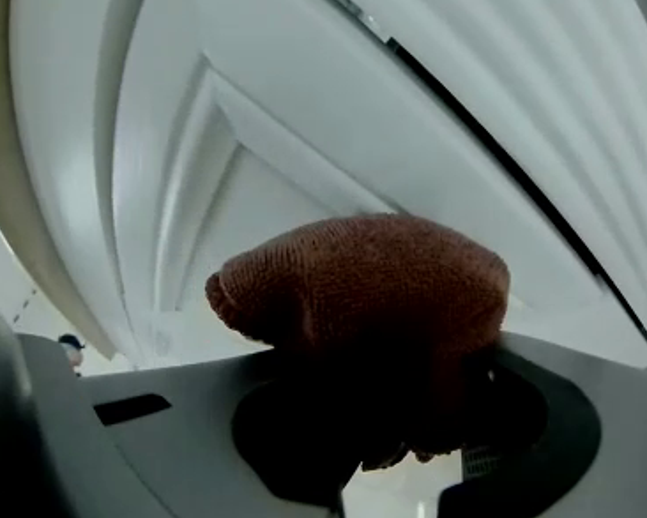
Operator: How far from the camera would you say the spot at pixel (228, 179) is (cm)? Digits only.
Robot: 10
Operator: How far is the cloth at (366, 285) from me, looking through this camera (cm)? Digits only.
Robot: 8
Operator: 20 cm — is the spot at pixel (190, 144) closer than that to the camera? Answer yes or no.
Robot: Yes.
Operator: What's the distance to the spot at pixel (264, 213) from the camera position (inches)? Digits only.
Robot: 4
